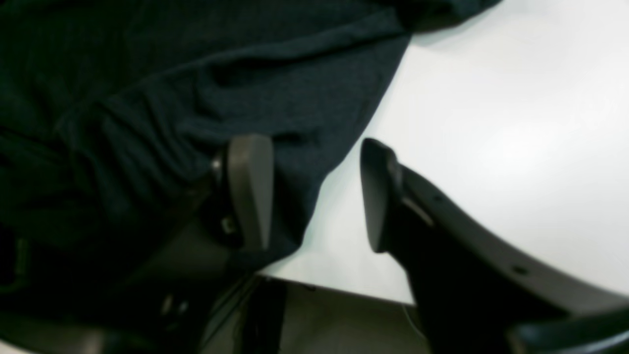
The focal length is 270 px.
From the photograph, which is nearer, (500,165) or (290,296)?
(500,165)

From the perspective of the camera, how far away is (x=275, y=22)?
0.160 m

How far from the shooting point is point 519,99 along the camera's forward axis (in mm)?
168

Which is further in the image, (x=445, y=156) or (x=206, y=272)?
(x=445, y=156)

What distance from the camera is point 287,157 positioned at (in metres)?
0.145

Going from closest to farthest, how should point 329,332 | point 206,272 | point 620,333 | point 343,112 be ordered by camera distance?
1. point 620,333
2. point 206,272
3. point 343,112
4. point 329,332

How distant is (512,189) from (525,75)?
0.073 meters

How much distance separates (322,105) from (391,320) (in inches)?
33.32

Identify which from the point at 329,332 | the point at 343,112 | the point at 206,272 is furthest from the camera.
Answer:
the point at 329,332

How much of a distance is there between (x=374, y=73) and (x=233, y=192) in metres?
0.115

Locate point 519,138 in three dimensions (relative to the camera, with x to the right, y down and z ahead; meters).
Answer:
(0.126, -0.024, 0.166)

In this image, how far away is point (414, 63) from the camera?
169 mm

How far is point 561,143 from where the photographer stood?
0.545 feet

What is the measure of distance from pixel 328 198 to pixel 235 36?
110 millimetres

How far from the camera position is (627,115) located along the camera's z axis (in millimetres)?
168

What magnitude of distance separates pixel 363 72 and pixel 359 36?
0.84 inches

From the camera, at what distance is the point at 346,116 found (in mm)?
150

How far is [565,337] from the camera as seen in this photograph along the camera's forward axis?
0.040m

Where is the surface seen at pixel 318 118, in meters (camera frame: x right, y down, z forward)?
(0.002, -0.033, 0.150)

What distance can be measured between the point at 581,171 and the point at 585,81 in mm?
58

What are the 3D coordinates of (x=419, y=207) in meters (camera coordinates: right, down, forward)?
(0.029, 0.008, 0.075)

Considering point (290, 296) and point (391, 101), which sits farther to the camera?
point (290, 296)

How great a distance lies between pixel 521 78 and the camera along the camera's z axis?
0.556 ft
